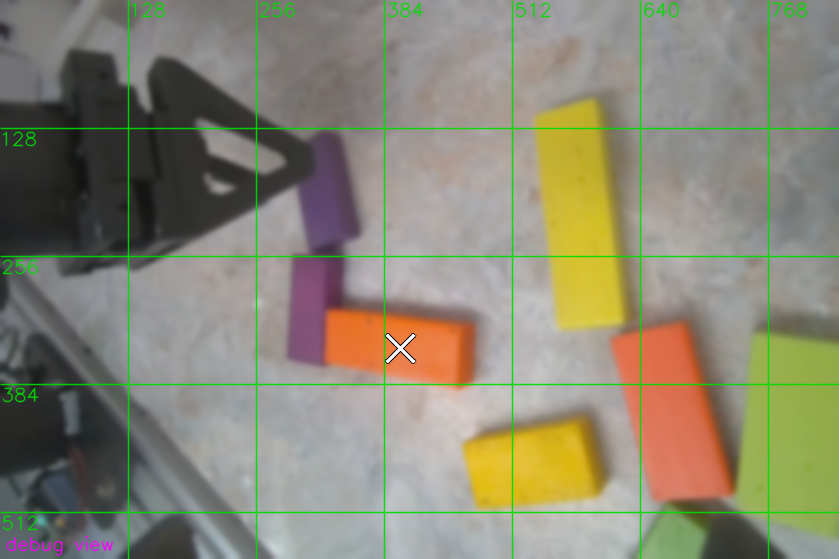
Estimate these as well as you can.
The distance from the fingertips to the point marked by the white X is 17.9 centimetres.
